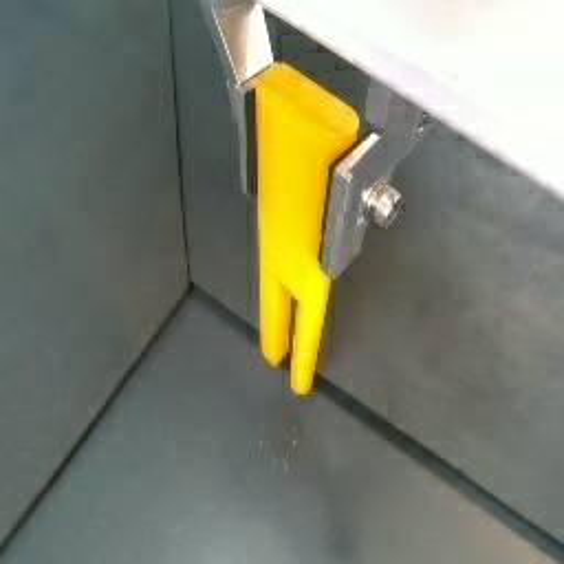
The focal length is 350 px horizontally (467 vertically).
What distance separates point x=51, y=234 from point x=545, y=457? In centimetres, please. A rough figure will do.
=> 34cm or so.
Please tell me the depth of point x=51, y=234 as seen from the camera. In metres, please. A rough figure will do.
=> Its depth is about 0.24m.
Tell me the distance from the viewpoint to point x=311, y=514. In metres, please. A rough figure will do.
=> Estimated at 0.23m.
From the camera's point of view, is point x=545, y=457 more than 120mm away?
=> yes
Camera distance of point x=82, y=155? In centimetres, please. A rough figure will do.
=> Roughly 26cm.
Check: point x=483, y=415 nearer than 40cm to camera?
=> yes
